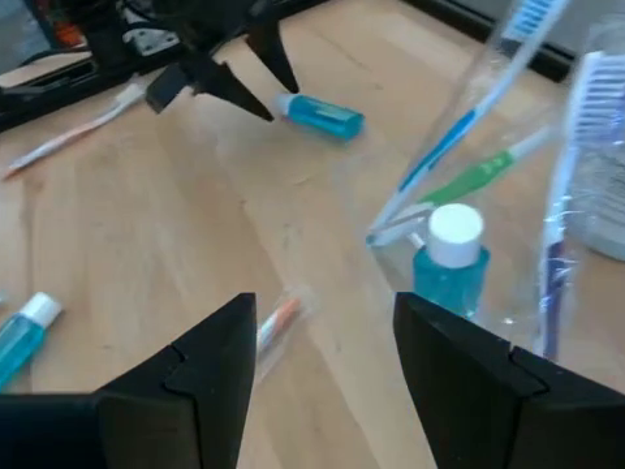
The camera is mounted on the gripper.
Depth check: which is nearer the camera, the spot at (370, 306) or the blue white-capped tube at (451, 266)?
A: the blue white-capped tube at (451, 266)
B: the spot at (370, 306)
A
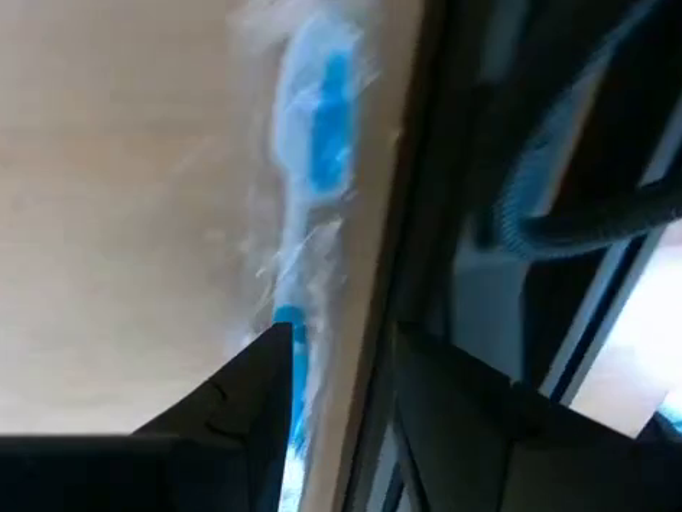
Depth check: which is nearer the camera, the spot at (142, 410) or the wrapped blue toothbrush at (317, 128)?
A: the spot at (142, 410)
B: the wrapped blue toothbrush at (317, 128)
B
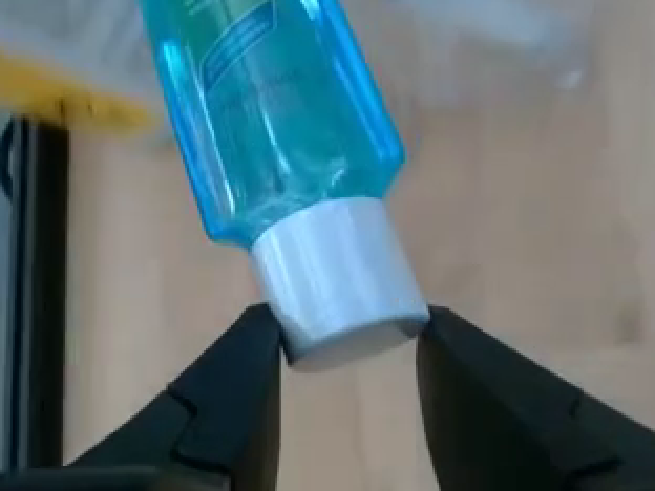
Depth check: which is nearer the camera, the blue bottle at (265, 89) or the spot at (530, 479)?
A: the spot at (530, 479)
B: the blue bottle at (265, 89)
A
